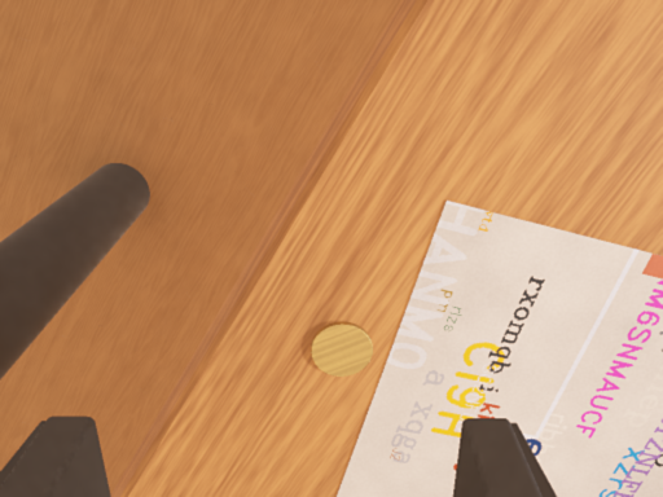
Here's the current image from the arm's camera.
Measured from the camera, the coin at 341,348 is 6.3 in away.
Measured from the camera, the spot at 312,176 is 5.7 in away.
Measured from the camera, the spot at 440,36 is 5.1 in away.
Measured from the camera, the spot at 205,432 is 6.9 in away.
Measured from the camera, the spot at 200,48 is 30.3 in away.
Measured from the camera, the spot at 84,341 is 37.6 in away.
